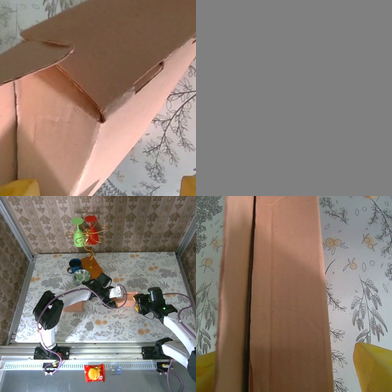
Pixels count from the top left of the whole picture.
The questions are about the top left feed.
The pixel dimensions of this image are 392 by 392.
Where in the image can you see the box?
(135, 47)

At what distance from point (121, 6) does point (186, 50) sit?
36mm

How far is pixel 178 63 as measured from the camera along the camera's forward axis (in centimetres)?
13.6

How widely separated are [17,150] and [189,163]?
0.138 meters

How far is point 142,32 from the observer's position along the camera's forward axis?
11.6cm

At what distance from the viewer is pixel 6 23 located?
0.344m

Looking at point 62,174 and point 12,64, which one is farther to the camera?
point 62,174

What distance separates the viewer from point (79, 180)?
130mm

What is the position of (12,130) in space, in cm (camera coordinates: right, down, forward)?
(-3.9, 1.5, 13.4)

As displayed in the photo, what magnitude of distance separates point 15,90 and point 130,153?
18.7 cm

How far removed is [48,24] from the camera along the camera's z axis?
10.8 centimetres

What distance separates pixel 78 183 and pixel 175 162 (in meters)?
0.129

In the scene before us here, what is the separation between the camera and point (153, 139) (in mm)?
244

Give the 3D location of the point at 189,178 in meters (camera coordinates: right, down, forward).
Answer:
(0.028, 0.024, 0.087)

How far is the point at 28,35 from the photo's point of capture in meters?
0.103

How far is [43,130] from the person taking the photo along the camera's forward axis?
0.120 metres

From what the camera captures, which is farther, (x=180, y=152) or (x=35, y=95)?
(x=180, y=152)

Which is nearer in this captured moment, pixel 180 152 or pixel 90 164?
pixel 90 164
